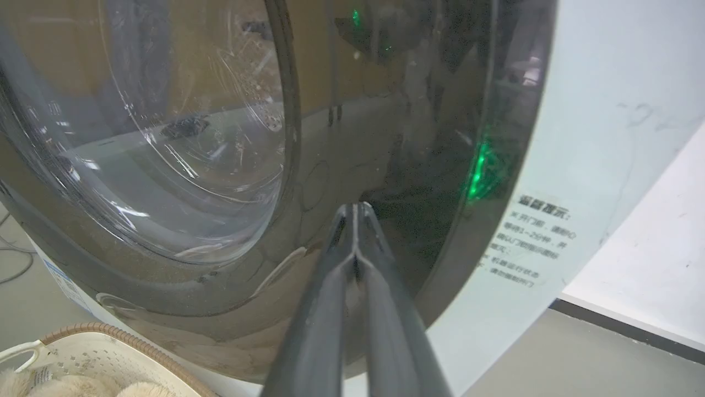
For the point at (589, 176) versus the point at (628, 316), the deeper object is the point at (628, 316).
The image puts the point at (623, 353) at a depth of 667 mm.
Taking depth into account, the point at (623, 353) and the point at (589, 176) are 938 mm apart.
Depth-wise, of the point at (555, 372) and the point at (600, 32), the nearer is the point at (600, 32).
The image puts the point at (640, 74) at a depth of 85 mm.
